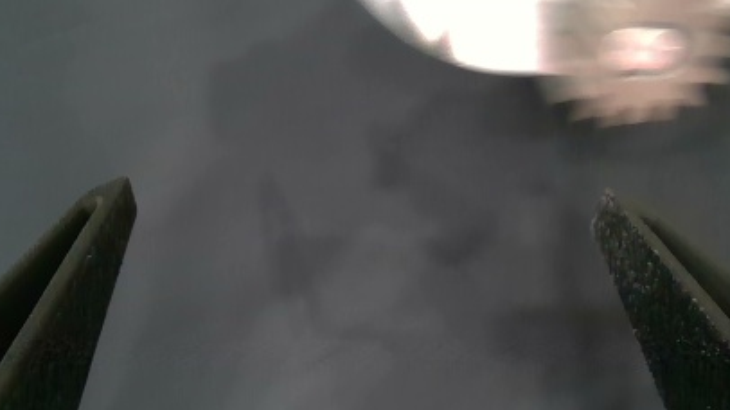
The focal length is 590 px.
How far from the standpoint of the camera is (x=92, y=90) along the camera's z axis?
0.198m

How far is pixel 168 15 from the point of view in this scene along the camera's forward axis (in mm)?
183

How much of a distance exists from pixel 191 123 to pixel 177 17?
0.037 metres

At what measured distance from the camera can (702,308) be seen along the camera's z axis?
92 millimetres

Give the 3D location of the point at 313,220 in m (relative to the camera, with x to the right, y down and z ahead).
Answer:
(-0.020, 0.006, 0.225)

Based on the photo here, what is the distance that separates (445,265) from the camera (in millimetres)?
235

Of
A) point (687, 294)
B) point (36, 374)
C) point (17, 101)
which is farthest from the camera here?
point (17, 101)

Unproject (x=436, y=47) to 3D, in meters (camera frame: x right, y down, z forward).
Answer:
(0.021, -0.048, 0.181)

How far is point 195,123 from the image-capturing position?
0.204 m

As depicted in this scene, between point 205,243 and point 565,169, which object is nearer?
point 565,169

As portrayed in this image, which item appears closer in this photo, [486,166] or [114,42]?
[114,42]

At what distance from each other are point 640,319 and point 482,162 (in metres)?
0.107

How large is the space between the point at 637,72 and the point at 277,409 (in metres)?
0.218

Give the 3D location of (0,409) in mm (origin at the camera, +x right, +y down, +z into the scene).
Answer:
(-44, 25, 66)

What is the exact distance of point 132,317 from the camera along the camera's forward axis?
0.845ft

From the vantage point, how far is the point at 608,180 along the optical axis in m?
0.213

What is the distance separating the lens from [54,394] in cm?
8.1

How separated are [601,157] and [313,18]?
108 millimetres

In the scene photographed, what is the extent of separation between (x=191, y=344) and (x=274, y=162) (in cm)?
10.9

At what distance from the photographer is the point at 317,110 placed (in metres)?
0.200

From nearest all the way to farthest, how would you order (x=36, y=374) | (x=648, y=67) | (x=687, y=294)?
(x=36, y=374) < (x=687, y=294) < (x=648, y=67)

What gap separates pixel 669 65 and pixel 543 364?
5.49 inches

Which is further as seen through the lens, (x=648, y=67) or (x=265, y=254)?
(x=265, y=254)
